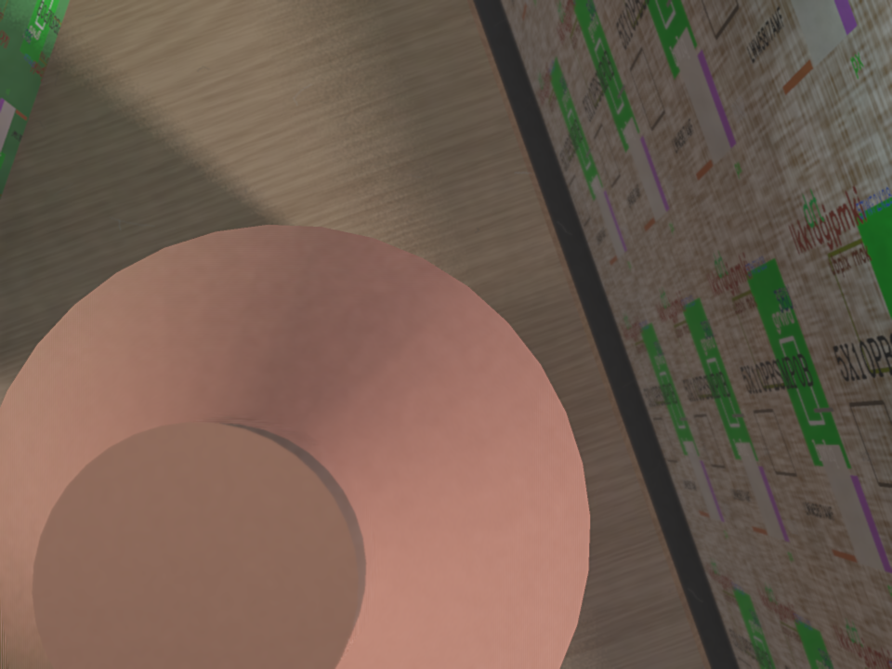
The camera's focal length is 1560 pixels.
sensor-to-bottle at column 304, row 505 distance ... 14.4 cm
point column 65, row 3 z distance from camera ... 45.9 cm
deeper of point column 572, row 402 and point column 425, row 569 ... point column 572, row 402
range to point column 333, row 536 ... 14.4 cm
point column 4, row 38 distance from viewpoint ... 41.9 cm
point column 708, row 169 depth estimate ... 69.2 cm
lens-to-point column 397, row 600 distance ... 17.4 cm
